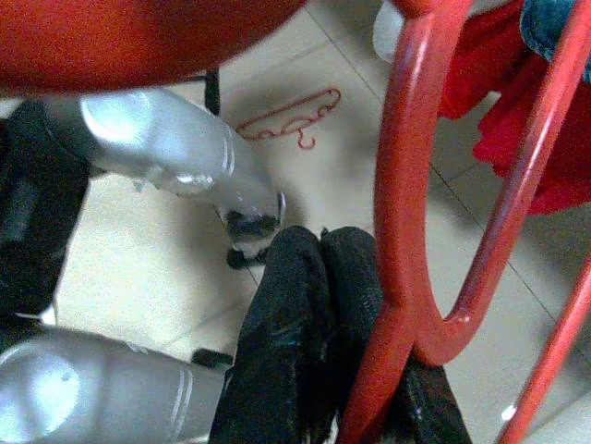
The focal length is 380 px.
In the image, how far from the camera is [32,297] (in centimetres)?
29.7

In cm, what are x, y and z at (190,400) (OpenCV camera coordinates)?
(-9.4, 16.8, 34.7)

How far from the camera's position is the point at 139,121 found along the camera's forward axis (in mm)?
329

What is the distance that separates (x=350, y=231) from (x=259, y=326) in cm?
3.4

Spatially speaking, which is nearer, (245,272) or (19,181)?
(19,181)

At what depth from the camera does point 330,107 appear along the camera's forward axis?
1.012m

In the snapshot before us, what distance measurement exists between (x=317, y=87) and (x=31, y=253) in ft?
2.921

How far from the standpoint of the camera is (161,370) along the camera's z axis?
33.6 cm

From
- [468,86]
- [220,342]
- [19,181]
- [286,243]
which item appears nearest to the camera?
[286,243]

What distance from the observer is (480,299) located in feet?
0.221

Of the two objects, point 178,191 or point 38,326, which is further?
point 178,191

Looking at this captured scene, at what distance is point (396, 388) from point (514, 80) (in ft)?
1.259

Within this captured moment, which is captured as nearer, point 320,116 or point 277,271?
point 277,271

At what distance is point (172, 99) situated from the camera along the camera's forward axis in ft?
1.170

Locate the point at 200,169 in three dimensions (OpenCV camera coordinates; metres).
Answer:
(-0.093, -0.050, 0.379)

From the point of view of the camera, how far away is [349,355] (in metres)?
0.061

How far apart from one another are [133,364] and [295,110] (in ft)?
2.704

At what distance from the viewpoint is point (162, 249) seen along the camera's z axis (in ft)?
2.659

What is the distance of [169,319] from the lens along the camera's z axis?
762 millimetres

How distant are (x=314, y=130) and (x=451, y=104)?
59.3cm

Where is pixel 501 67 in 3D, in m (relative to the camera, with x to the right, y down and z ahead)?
(0.197, -0.142, 0.346)

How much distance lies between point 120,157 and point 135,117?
0.124 ft

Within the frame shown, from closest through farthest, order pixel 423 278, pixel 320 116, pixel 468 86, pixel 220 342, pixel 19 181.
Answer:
pixel 423 278
pixel 19 181
pixel 468 86
pixel 220 342
pixel 320 116
